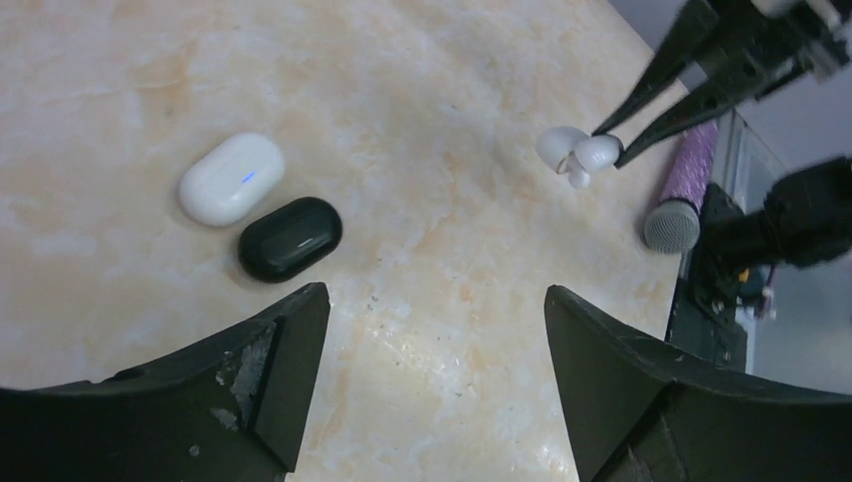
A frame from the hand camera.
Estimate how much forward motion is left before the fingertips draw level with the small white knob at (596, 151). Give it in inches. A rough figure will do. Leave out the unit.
6
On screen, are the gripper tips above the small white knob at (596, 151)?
no
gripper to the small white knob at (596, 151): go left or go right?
right
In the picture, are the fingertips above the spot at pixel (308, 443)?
yes
